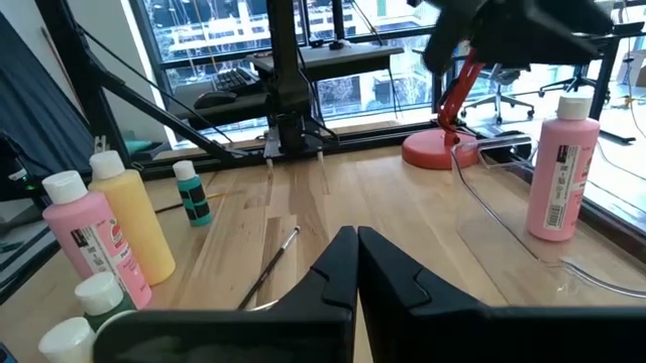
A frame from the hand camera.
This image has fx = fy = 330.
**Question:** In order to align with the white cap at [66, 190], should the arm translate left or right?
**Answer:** My answer: left.

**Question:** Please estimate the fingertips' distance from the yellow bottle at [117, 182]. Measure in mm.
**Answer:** 330 mm away.

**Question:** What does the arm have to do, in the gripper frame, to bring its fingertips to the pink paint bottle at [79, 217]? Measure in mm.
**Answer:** Shift 238 mm left, 78 mm down and 168 mm forward.

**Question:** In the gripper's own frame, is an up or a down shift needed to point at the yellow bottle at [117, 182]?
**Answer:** In the tool frame, the vertical direction toward the yellow bottle at [117, 182] is down.

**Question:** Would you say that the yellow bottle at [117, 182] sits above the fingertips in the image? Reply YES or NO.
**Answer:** YES.

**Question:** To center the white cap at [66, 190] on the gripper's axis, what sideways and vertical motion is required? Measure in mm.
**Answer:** The sideways and vertical offset from the gripper's axis to the white cap at [66, 190] is 248 mm left and 54 mm down.

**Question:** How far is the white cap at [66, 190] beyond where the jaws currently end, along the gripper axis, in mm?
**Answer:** Around 174 mm forward.

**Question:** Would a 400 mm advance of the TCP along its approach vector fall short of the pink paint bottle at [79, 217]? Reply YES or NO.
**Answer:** NO

